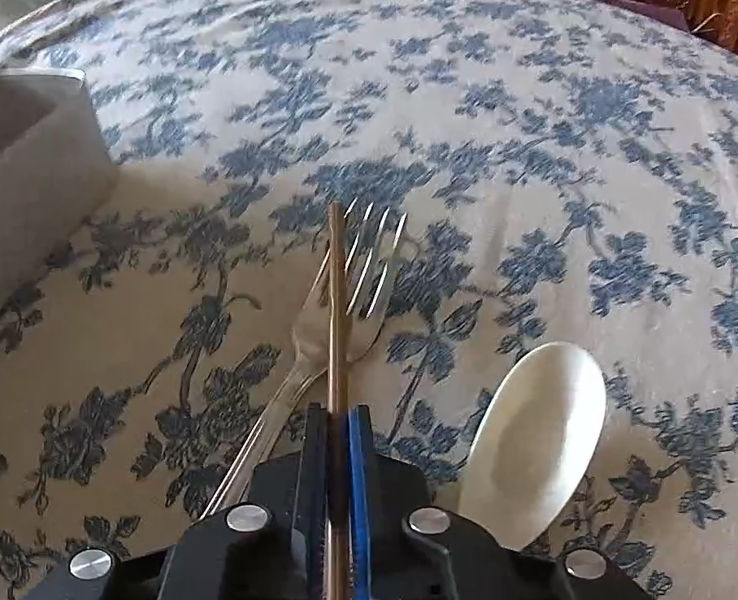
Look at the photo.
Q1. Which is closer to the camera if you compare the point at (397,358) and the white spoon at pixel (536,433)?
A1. white spoon at pixel (536,433)

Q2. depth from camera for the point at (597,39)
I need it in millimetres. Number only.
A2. 361

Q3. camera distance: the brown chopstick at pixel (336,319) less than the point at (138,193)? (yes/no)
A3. Yes

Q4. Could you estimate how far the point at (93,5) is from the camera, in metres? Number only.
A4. 0.444

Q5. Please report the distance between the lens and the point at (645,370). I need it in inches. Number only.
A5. 6.1

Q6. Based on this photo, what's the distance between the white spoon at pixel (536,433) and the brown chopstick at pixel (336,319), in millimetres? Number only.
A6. 65

